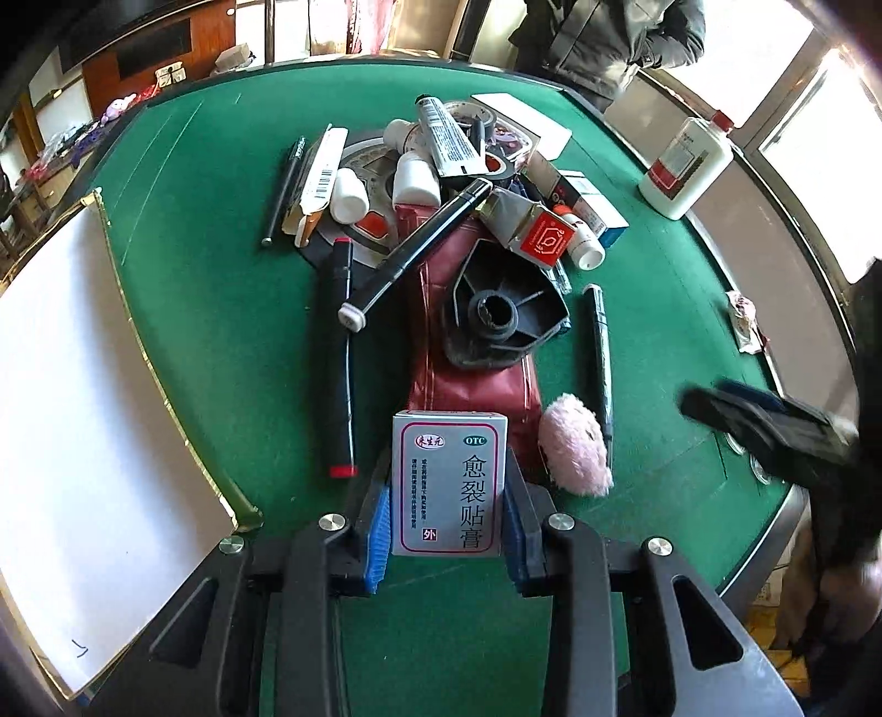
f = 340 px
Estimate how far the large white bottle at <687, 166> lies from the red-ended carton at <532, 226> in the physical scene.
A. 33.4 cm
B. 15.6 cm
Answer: A. 33.4 cm
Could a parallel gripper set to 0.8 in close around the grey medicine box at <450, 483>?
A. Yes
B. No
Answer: B. No
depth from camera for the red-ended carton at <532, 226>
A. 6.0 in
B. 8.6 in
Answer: A. 6.0 in
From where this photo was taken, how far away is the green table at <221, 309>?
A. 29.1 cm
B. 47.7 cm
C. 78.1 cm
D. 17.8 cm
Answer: D. 17.8 cm
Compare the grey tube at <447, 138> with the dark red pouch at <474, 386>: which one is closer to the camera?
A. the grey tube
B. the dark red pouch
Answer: B. the dark red pouch
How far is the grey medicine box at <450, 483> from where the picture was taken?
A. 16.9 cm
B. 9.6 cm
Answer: B. 9.6 cm
